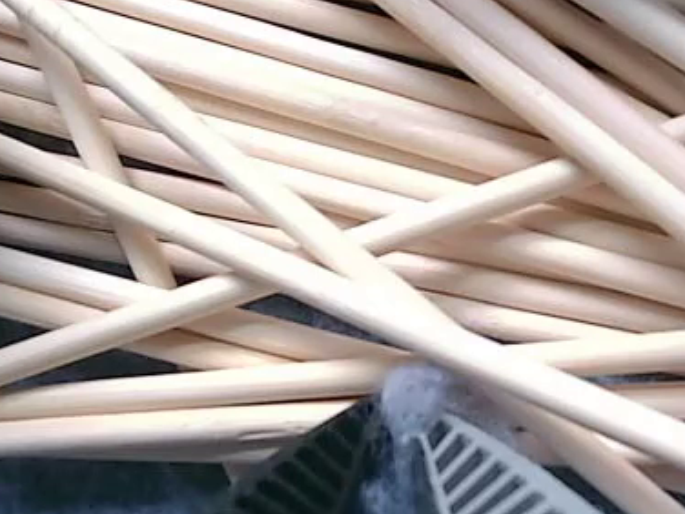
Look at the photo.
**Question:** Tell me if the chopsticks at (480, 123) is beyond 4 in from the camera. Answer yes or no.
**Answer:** yes

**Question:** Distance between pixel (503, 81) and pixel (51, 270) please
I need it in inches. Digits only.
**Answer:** 3.1

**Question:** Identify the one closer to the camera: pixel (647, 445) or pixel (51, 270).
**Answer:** pixel (647, 445)

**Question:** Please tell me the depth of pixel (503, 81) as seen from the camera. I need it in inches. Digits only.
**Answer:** 4.8

